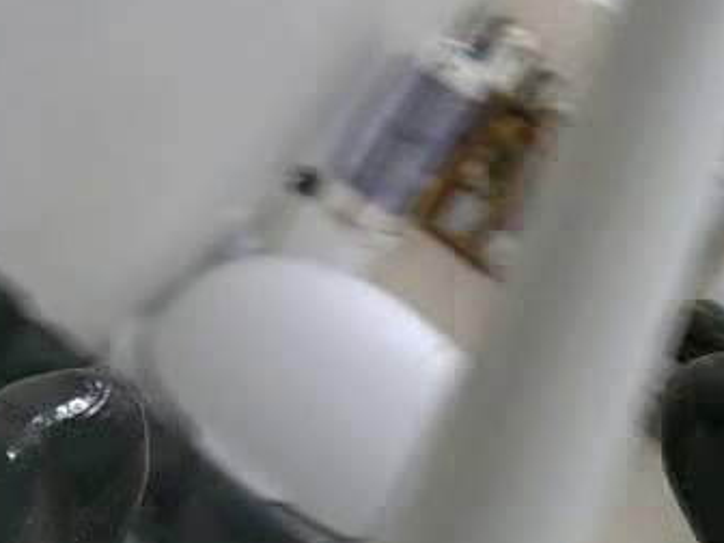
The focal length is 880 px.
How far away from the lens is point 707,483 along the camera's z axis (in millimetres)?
89

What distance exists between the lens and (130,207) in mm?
933

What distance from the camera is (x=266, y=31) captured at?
2.994 feet

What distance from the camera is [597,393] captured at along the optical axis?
0.09 metres

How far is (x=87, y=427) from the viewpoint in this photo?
8.3 cm

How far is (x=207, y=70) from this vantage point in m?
0.88

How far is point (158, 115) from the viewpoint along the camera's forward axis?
0.87 m

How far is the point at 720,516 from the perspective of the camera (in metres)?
0.09

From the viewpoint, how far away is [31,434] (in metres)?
0.07
